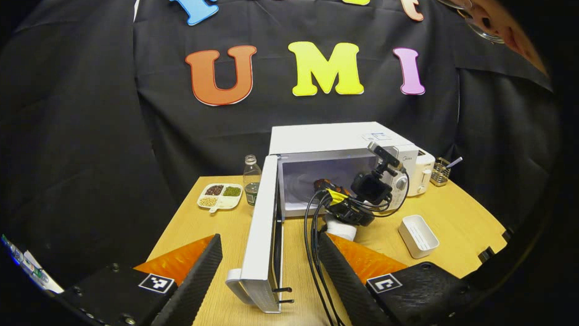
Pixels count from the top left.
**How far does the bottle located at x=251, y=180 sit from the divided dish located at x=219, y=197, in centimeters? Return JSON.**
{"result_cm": 19.0}

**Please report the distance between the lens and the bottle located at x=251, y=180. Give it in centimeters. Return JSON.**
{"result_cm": 51.9}

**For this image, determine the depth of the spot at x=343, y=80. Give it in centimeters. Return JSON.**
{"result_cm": 78.9}

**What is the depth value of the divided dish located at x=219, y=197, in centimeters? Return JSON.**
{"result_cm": 62.6}

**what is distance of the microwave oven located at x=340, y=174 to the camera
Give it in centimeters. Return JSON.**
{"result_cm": 66.9}

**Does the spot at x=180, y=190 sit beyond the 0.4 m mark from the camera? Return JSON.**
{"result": true}

